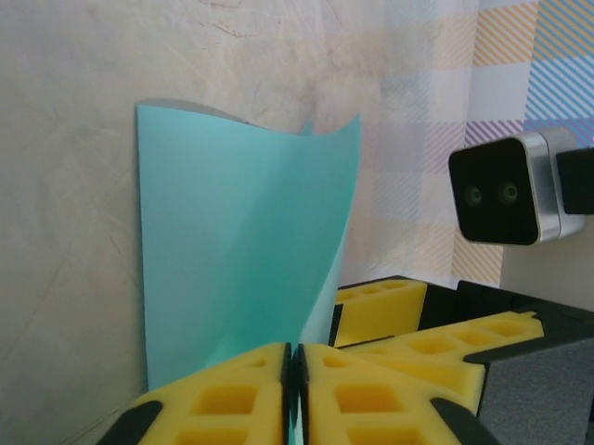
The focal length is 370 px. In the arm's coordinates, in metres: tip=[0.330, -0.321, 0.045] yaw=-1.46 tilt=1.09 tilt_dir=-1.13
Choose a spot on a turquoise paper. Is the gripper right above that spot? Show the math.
Turquoise paper: at (246, 203)
Where the gripper would land: (228, 342)
Offset right in the picture ≈ 0.009 m
Offset up in the picture ≈ 0.039 m
Picture right, in the arm's axes = (cos(yaw), sin(yaw)) = (cos(-1.46), sin(-1.46)) = (0.111, -0.994)
Picture up, in the arm's axes = (-sin(yaw), cos(yaw)) = (0.994, 0.111)
Move = offset right × picture right + offset up × picture up = 0.009 × (0.111, -0.994) + 0.039 × (0.994, 0.111) = (0.040, -0.005) m
New position = tip + move = (0.330, -0.321) + (0.040, -0.005) = (0.370, -0.326) m
Length of the move = √(0.040² + (-0.005)²) = 0.040 m
Lined up (within 0.02 m)? 0.040 ≥ 0.02, so no
